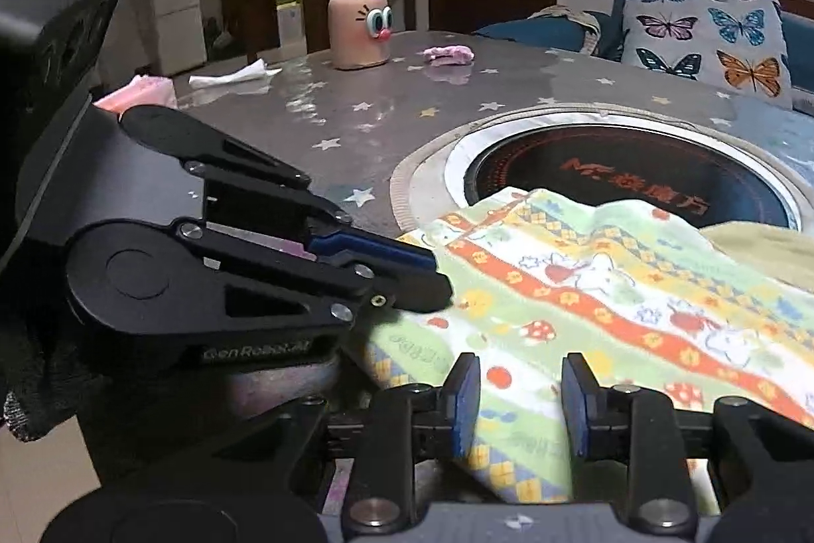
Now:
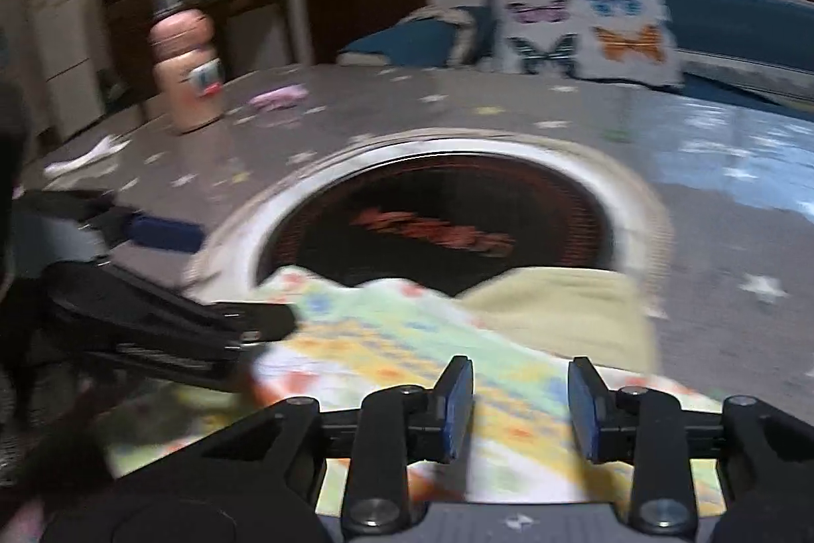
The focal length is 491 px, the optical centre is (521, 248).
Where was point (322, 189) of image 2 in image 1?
[517, 136]
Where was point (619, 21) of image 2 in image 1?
[742, 49]
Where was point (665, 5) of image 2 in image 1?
[783, 40]
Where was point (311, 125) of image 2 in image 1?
[487, 83]
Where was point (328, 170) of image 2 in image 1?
[519, 122]
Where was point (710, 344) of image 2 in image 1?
out of view
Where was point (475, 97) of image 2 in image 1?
[644, 87]
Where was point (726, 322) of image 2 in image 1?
out of view
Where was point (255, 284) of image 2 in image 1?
[471, 199]
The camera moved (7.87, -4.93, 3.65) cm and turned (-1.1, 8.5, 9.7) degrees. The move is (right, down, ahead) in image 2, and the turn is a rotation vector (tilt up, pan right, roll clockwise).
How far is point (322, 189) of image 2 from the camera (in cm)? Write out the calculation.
In image 1: (517, 136)
Lens distortion: too large to triangulate
Depth ~ 36.4 cm
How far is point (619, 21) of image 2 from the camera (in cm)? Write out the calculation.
In image 1: (742, 49)
Lens distortion: too large to triangulate
Depth ~ 149.8 cm
